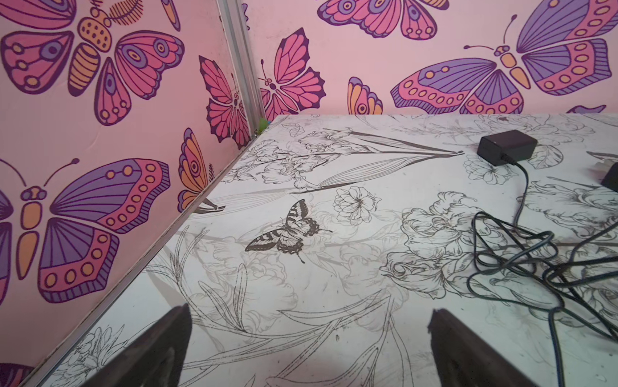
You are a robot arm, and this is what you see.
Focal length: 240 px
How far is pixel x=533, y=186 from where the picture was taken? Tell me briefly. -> 277 mm, roughly.
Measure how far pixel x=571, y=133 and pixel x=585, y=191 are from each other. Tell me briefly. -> About 137 mm, straight-line.
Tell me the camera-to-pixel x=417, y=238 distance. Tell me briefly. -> 244 mm, roughly.
